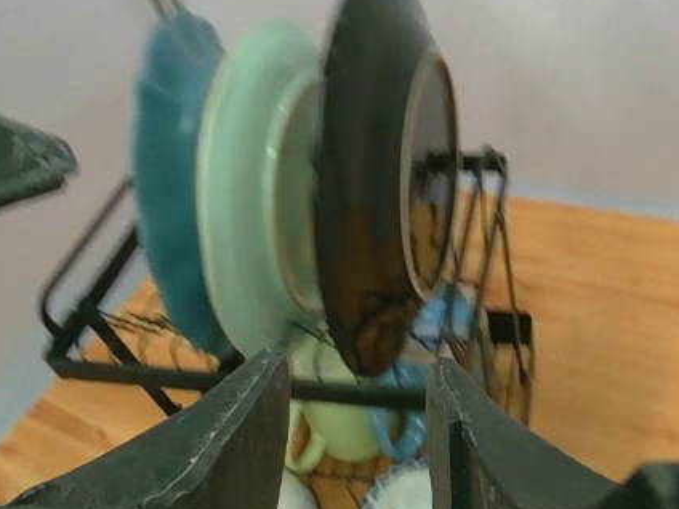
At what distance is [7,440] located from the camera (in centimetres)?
73.7

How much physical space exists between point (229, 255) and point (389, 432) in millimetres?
253

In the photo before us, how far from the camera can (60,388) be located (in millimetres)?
773

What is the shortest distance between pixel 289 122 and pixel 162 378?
6.70 inches

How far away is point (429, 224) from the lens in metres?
0.363

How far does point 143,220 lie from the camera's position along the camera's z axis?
1.136 feet

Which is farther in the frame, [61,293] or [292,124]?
[61,293]

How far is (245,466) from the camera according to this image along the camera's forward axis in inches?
4.08

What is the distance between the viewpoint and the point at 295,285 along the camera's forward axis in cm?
37.1

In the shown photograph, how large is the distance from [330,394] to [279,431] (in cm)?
23.7

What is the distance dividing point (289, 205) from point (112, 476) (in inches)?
11.17

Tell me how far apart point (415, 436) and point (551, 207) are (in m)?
0.364

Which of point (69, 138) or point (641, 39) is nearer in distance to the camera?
point (641, 39)

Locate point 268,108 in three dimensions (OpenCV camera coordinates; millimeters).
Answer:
(-35, -73, 351)

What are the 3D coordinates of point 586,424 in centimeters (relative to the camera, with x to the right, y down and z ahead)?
(21.3, 14.7, 57.3)

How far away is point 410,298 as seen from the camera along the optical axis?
34.5 centimetres

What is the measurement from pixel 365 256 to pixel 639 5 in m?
0.447

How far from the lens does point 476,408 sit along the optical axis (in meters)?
0.103

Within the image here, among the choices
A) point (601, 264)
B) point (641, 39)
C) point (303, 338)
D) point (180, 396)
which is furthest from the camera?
point (601, 264)

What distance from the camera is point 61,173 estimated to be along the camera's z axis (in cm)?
27.6

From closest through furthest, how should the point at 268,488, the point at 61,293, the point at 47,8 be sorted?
the point at 268,488 < the point at 47,8 < the point at 61,293

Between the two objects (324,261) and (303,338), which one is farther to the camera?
(303,338)

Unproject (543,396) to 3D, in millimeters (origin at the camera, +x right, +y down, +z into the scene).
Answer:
(184, 128, 603)
